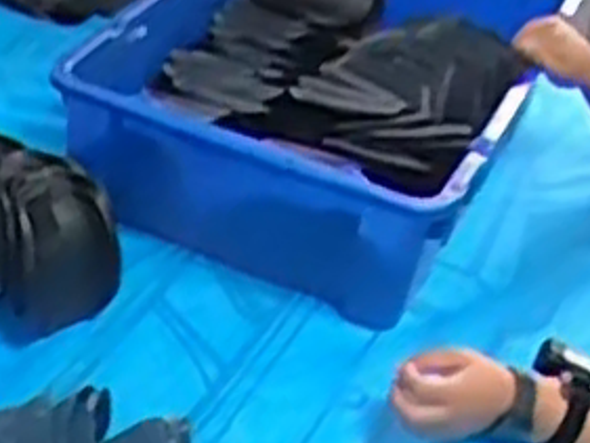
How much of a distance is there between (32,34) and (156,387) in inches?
33.70

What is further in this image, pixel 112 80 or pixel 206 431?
pixel 112 80

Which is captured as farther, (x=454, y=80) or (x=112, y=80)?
(x=454, y=80)

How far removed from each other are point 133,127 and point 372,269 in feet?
0.99

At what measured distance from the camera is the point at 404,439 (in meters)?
1.25

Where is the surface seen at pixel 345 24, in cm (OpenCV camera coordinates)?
(7.0, -27.7, 190.9)

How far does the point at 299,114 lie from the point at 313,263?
0.29 metres

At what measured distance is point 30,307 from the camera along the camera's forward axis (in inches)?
50.41

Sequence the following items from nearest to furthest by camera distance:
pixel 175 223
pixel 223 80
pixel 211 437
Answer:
pixel 211 437
pixel 175 223
pixel 223 80

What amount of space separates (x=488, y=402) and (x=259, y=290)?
30.7 cm

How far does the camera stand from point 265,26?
1.87m

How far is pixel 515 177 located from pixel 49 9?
2.505 ft

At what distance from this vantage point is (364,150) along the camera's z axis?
167.9cm

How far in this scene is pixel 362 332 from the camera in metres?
1.44

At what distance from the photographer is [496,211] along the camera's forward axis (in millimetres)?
1717

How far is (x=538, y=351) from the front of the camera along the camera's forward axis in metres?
1.38

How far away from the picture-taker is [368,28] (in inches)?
74.85

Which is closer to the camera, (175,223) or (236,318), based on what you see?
(236,318)

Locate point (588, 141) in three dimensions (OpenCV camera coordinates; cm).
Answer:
(39.6, -10.7, 187.0)

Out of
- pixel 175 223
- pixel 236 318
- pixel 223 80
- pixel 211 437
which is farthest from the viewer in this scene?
pixel 223 80

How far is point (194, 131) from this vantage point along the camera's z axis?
1416 mm

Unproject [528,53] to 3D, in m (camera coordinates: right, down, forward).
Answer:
(0.290, -0.209, 1.722)

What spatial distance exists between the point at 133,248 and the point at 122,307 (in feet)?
0.32
